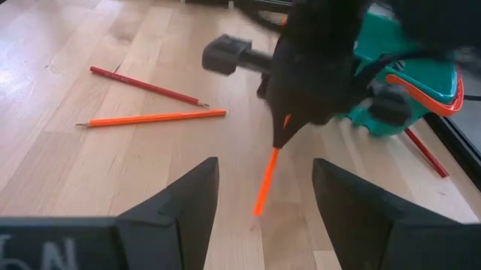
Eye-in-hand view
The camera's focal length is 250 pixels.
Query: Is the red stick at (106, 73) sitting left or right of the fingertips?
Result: My answer: left.
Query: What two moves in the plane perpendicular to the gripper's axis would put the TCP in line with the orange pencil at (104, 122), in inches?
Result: Go 6.6 inches to the left and 1.2 inches down.
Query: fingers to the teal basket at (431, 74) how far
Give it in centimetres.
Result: Estimated at 38.1 centimetres.
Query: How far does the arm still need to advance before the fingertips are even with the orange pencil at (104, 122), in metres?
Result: Looks like 0.172 metres.
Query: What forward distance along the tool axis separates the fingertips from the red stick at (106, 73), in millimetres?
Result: Around 249 millimetres to go.
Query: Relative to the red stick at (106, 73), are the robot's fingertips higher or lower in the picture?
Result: The robot's fingertips are lower in the picture.
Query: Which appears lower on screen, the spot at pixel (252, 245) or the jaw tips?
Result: In the image, the spot at pixel (252, 245) appears lower than the jaw tips.
